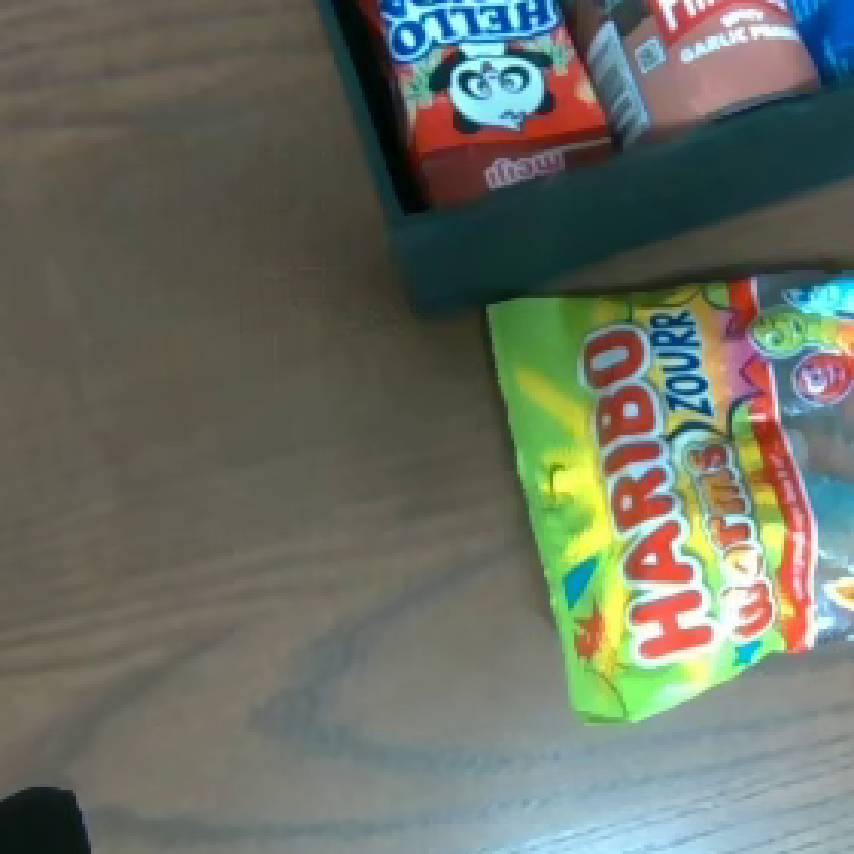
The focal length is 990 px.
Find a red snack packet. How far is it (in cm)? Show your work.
Position in the image: (460, 4)
Endpoints: (395, 81), (562, 24)
Span in pixels = sqrt((562 - 395)^2 + (81 - 24)^2) = 176 px
Actual span ≈ 5.4 cm
Distance from the camera = focal length * actual span / span in pixels = 990 * 5.4 / 176 = 30.4 cm
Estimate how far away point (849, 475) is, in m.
0.300
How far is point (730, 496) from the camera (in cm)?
29.6
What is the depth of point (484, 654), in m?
0.328
